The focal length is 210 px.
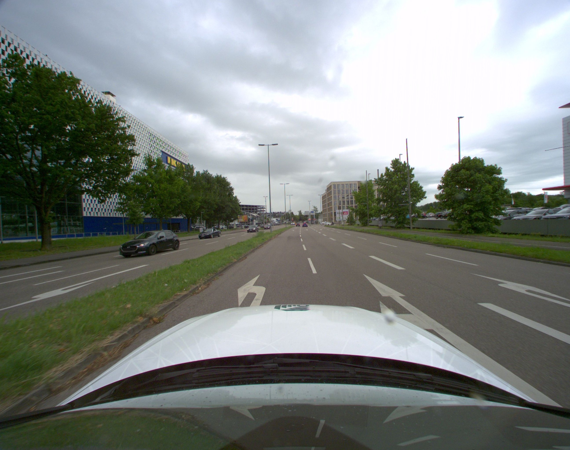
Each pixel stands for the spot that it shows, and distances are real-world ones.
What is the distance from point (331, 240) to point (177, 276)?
1451 centimetres

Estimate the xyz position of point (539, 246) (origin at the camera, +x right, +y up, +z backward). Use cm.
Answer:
(1083, -98, -922)

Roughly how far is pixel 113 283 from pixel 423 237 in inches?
710

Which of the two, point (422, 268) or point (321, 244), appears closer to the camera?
point (422, 268)

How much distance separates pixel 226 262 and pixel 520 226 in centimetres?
2672

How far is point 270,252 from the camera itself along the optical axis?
11.1m

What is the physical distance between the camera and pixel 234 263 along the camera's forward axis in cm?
800

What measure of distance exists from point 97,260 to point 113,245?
11.6m

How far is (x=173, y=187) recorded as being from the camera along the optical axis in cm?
3709

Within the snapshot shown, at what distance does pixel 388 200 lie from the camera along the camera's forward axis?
31997mm

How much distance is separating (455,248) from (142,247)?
1784cm

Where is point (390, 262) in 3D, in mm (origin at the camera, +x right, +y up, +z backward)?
(3713, -1413, -7801)

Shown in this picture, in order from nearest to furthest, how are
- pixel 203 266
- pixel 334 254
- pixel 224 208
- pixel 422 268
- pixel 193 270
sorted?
pixel 193 270 → pixel 203 266 → pixel 422 268 → pixel 334 254 → pixel 224 208

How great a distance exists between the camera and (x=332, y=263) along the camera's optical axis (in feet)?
25.8

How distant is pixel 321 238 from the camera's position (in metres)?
19.8

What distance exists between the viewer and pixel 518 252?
894 cm

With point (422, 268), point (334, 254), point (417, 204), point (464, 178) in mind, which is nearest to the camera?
point (422, 268)

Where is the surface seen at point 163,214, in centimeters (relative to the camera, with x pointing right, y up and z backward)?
(-2440, 186, -4143)

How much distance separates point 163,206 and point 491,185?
155 ft

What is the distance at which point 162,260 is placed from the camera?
30.4 feet

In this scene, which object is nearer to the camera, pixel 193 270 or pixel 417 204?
pixel 193 270

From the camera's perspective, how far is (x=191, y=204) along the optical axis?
41715 millimetres

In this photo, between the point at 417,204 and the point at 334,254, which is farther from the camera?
the point at 417,204
